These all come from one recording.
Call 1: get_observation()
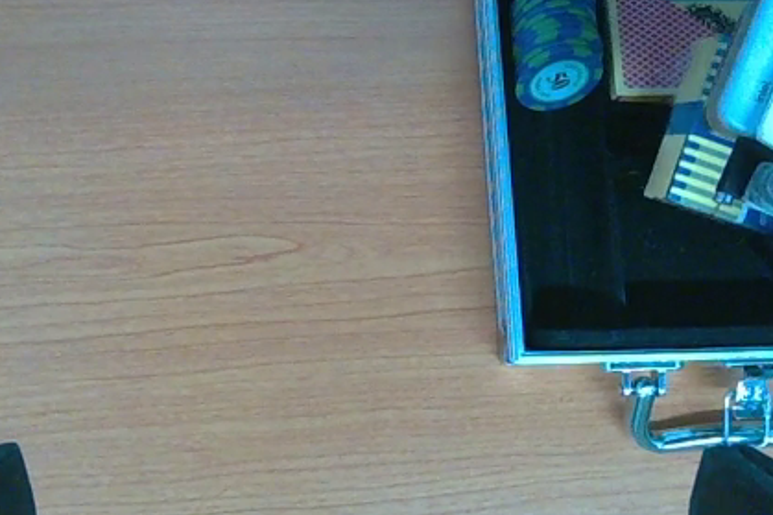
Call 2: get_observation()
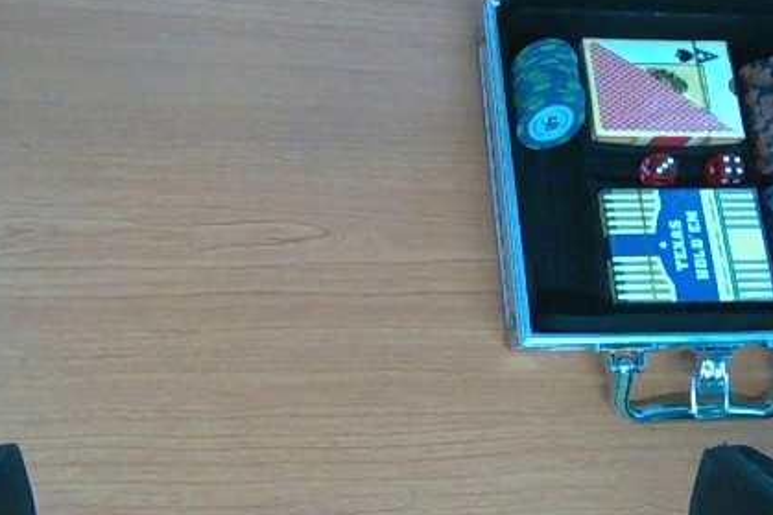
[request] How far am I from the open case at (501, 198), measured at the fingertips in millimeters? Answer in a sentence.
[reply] The open case at (501, 198) is 322mm away.
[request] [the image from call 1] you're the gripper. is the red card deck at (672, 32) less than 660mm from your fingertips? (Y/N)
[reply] Y.
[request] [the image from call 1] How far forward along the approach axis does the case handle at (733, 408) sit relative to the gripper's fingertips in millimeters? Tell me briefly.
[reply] Looks like 177mm.
